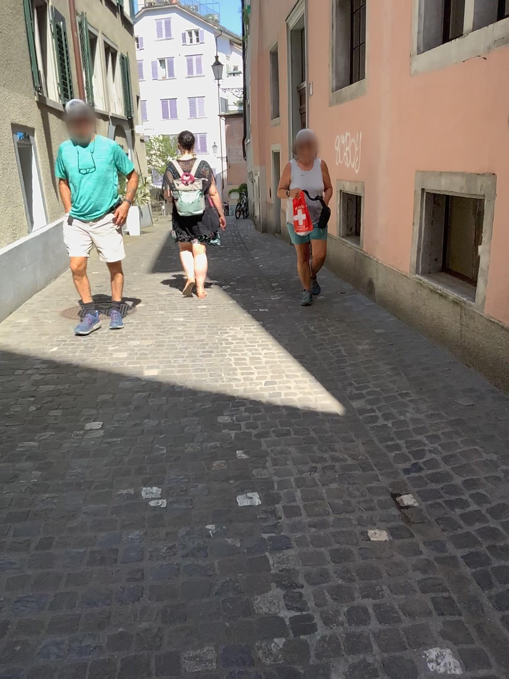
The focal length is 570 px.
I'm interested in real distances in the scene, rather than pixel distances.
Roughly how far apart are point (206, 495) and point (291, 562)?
0.53 metres

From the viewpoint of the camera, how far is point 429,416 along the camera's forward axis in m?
3.04

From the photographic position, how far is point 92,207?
179 inches

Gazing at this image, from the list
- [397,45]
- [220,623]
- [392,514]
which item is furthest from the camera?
[397,45]

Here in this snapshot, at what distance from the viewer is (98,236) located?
4781 mm

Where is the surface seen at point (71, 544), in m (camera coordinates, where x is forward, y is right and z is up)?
(2.09, -0.68, -0.76)

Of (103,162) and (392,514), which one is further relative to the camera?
(103,162)

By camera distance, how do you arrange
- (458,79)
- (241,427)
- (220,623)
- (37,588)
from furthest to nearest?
(458,79)
(241,427)
(37,588)
(220,623)

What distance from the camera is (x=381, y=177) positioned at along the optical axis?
479 centimetres

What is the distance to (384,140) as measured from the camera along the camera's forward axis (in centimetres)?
471

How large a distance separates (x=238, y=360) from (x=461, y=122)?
211 cm

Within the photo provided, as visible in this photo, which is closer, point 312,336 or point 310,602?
point 310,602

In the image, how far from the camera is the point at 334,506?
2.35 m

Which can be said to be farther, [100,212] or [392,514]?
[100,212]

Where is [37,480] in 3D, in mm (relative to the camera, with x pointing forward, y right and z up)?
(2504, -965, -629)

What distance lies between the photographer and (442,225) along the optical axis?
450cm

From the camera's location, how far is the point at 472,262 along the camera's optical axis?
4.48 m

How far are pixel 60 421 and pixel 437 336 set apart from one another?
2.56 m

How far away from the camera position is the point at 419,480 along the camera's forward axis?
98.4 inches

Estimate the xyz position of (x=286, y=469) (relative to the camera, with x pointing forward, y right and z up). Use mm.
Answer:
(2621, 142, -610)

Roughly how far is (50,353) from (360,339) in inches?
91.6

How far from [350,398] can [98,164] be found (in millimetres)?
2728

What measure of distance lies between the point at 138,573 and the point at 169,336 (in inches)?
109
